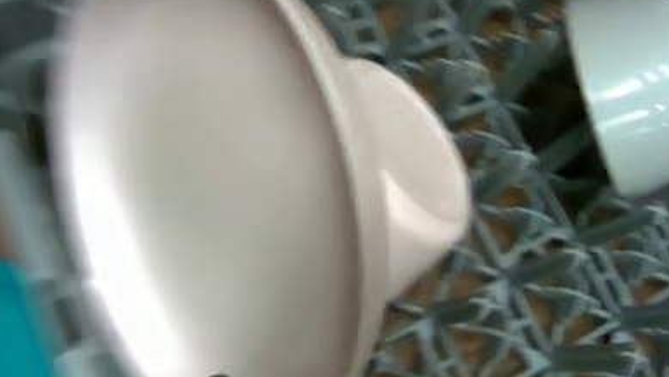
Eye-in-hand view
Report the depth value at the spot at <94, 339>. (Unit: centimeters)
22.2 centimeters
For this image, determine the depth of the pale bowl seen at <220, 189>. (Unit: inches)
7.8 inches
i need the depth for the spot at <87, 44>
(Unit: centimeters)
21.2 centimeters
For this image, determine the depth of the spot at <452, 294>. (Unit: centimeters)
32.4 centimeters
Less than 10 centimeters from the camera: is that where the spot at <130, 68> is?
No
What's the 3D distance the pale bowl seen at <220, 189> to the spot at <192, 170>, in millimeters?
16 millimeters
